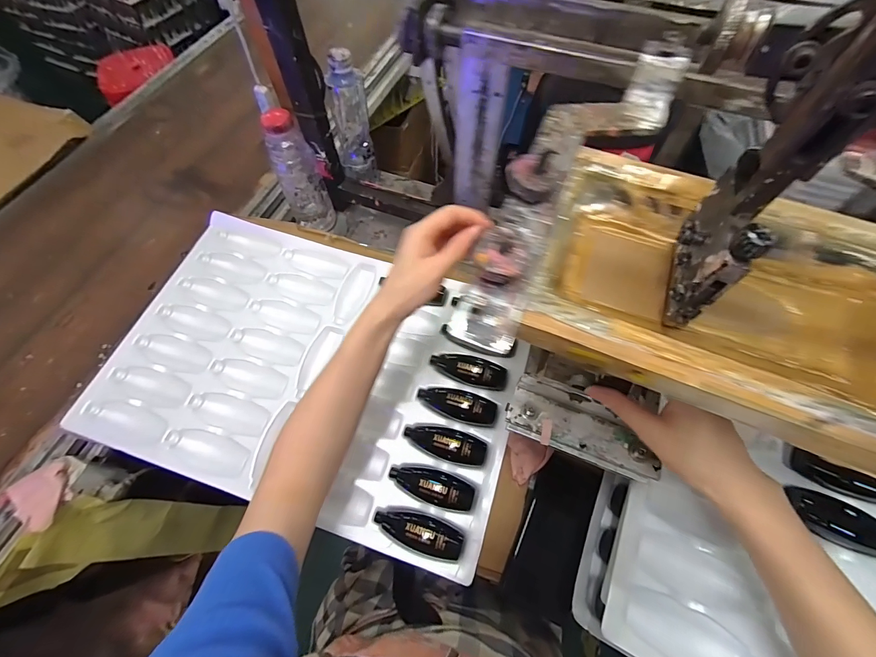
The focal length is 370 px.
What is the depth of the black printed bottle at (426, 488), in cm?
42.8
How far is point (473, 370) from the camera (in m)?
0.484
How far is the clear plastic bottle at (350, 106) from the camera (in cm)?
57.7
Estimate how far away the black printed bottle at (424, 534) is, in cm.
40.9
